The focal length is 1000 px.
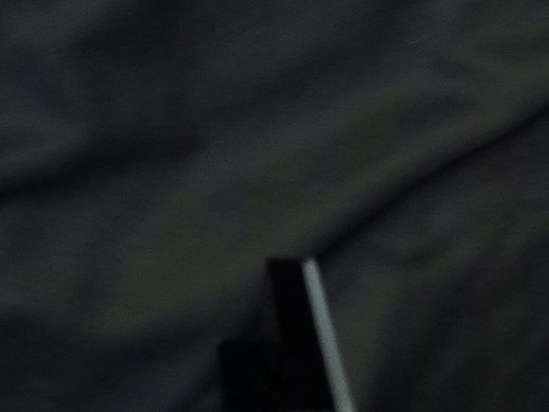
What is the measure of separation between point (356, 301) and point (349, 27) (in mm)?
72

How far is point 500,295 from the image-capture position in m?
0.283

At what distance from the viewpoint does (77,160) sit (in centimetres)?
25.5

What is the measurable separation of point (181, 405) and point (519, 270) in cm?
10.1

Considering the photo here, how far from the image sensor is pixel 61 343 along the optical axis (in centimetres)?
26.9

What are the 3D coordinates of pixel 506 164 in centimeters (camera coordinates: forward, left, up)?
(27.5, -6.1, 1.1)

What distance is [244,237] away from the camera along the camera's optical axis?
0.263m

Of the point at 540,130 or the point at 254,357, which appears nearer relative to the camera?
the point at 254,357

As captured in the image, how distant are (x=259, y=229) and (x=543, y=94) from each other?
8.0cm

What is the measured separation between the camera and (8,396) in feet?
0.912

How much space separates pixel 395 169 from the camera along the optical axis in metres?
0.263

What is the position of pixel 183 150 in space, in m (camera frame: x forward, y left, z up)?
(0.265, 0.024, 0.015)

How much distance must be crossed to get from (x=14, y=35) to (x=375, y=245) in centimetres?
10.9

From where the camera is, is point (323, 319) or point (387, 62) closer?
point (323, 319)

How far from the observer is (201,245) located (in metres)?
0.264

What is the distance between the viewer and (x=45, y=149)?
252 millimetres

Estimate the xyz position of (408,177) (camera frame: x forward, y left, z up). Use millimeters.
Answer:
(264, -34, 7)

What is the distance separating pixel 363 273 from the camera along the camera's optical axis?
0.273 meters

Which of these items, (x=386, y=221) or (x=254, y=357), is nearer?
(x=254, y=357)

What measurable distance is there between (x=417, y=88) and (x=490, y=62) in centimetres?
2.0

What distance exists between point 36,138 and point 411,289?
10.8 cm
